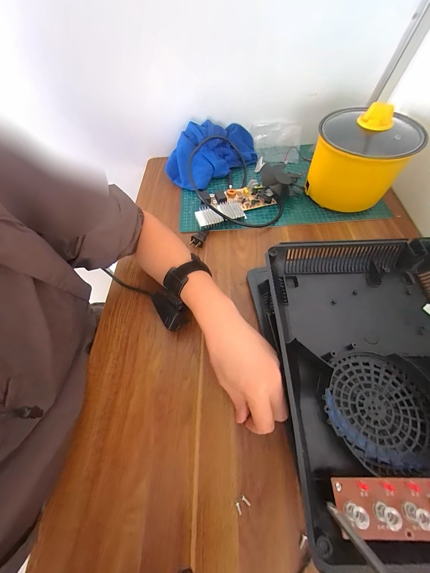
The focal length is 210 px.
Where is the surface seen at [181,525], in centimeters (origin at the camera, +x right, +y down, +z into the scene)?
(-3.7, 26.3, 23.3)

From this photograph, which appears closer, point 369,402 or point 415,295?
point 369,402

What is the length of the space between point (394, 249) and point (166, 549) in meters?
0.49

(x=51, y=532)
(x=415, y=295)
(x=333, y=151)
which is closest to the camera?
(x=51, y=532)

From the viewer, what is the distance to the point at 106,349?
1.103 feet

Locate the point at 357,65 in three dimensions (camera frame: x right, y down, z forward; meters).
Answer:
(0.275, -0.429, 0.411)

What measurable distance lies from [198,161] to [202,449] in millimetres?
558

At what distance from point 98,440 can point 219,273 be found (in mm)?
303

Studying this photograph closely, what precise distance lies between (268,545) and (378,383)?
0.714ft

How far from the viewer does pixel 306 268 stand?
0.35 metres

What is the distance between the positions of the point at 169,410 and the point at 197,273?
191 mm

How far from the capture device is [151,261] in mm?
373

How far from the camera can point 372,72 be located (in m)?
0.44

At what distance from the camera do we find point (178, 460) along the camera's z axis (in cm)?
26.0

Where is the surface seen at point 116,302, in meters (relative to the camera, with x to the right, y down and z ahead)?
(-0.177, 0.028, 0.382)

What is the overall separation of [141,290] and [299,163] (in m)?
0.52

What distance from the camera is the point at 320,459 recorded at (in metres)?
0.23

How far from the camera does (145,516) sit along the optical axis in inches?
9.42

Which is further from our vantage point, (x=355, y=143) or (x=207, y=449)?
(x=355, y=143)

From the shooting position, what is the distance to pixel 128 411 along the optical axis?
0.961 ft

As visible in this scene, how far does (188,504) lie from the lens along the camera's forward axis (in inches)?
9.51

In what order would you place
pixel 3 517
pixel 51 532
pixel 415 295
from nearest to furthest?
pixel 3 517
pixel 51 532
pixel 415 295

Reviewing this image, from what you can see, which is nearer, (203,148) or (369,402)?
(369,402)
